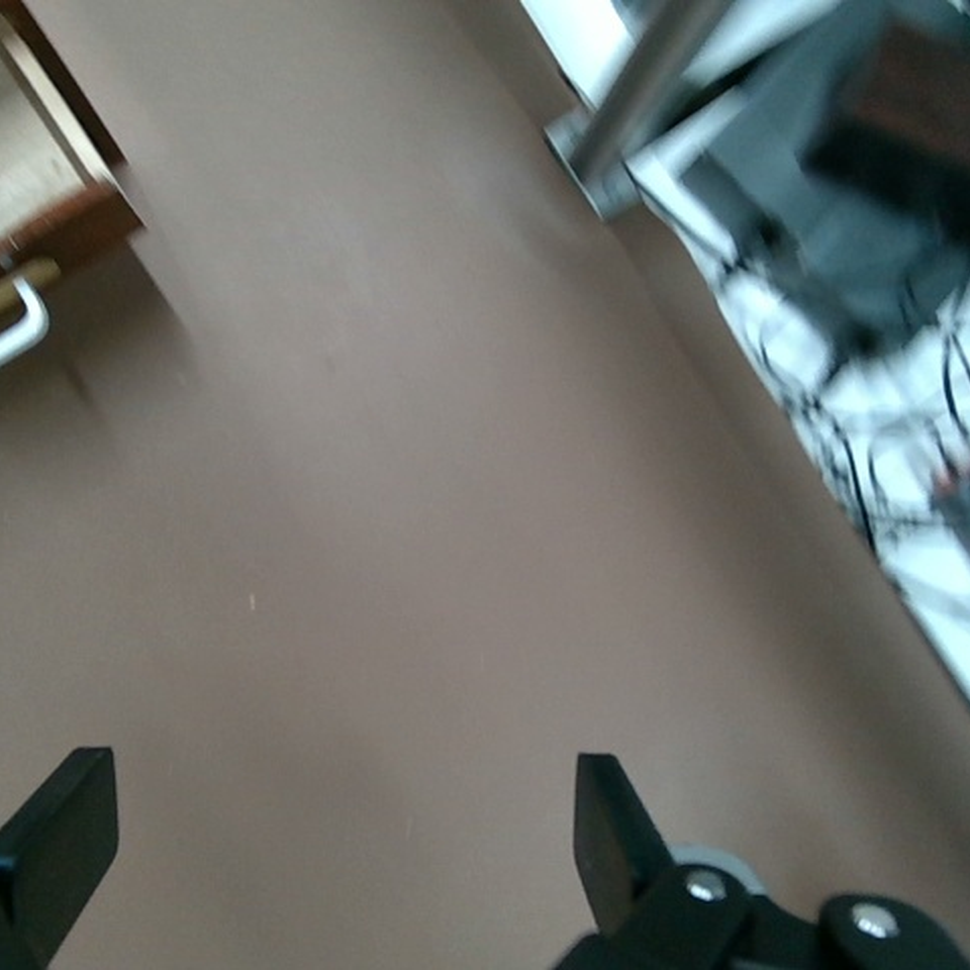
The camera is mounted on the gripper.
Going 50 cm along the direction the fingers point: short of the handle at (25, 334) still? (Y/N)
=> N
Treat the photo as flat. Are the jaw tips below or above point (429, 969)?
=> above
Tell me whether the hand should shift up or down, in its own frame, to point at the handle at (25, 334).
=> up
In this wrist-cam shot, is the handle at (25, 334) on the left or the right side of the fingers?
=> left
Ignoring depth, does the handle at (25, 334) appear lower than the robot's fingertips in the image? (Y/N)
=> N
